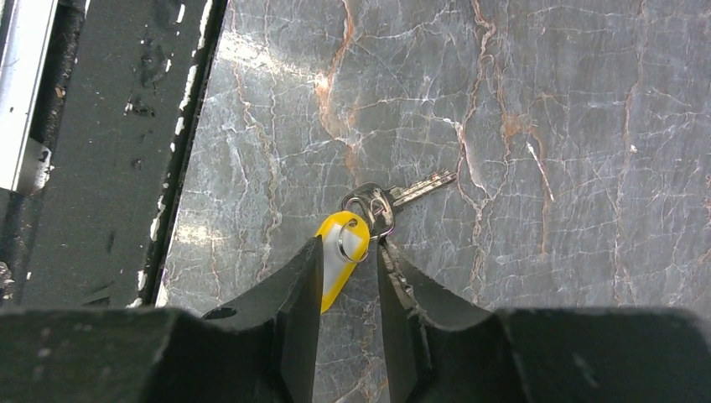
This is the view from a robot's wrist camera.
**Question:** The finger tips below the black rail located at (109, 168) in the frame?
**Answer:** yes

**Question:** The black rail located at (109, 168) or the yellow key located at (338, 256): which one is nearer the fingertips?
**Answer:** the yellow key

